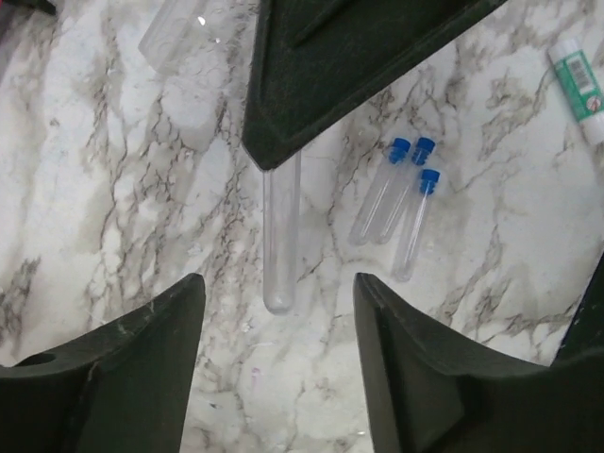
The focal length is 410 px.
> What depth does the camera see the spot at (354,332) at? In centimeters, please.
around 30.1 centimeters
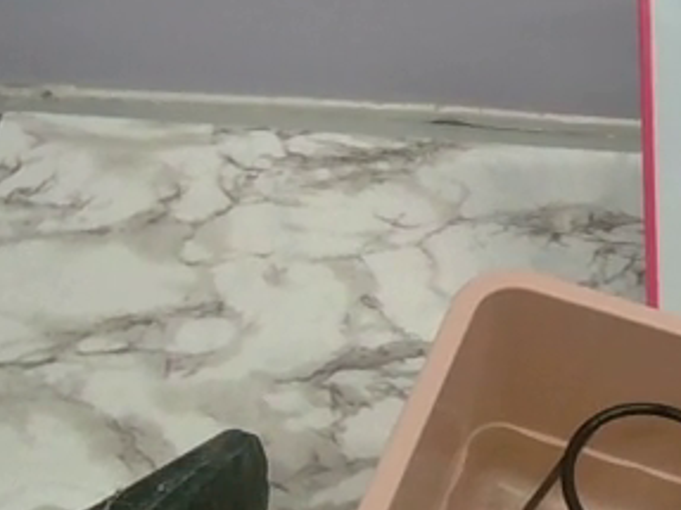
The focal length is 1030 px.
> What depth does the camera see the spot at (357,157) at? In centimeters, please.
around 73.7 centimeters
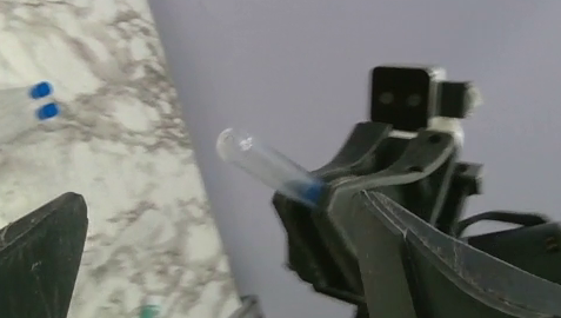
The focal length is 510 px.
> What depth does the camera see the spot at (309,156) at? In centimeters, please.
around 81.2 centimeters
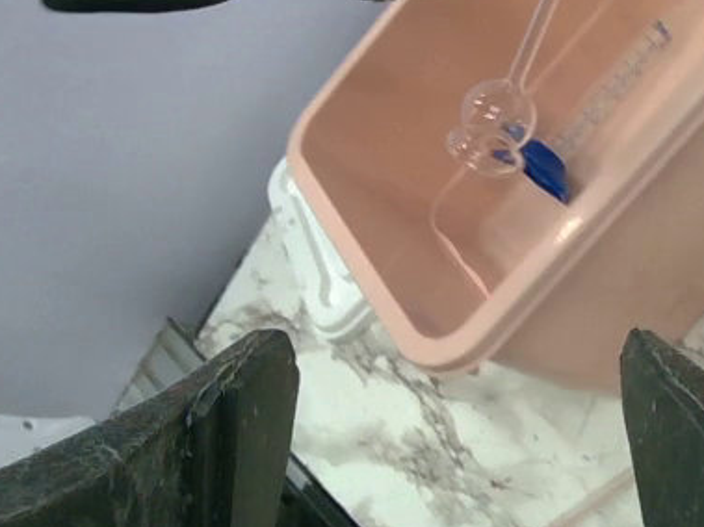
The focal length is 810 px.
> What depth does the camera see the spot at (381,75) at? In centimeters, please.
around 46.5 centimeters
